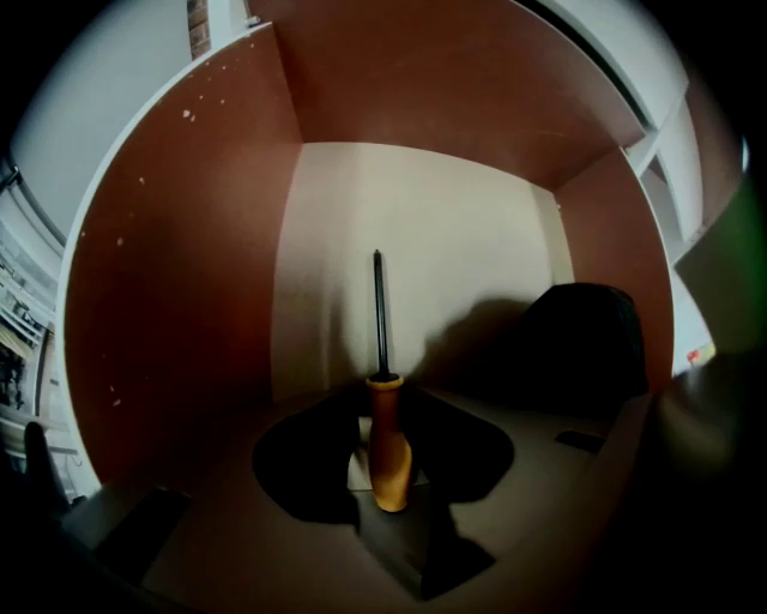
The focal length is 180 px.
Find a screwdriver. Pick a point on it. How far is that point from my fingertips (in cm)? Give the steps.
Where the fingertips would meet: at (394, 386), depth ≈ 11.0 cm
Screwdriver: at (390, 450), depth ≈ 9.0 cm
Forward = object depth - fingertip depth = 9.0 - 11.0 = -2.0 cm
Right of the fingertips ≈ -0.3 cm
Down from the fingertips ≈ 3.4 cm
Straight-line distance = sqrt(forward^2 + right^2 + down^2) = sqrt((-2.0)^2 + (-0.3)^2 + 3.4^2) = 4.0 cm
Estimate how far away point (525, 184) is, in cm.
13.3
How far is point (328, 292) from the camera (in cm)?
10.3
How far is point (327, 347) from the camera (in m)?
0.100
